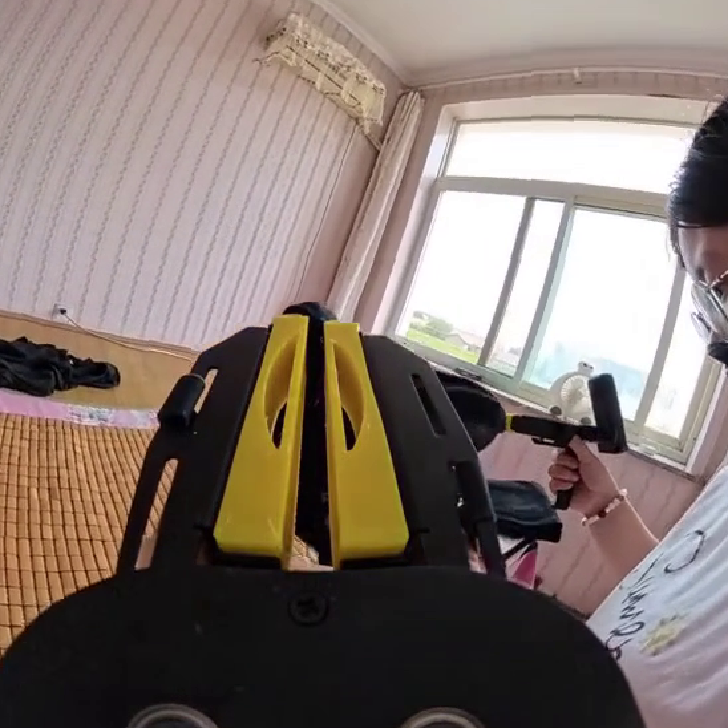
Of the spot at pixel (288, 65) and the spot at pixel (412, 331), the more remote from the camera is the spot at pixel (412, 331).
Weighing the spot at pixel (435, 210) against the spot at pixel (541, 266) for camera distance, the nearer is the spot at pixel (541, 266).
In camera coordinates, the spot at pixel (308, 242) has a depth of 3.01 m.
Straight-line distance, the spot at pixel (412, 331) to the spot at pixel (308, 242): 1.18 m.
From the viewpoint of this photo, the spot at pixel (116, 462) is 1.00 m away.
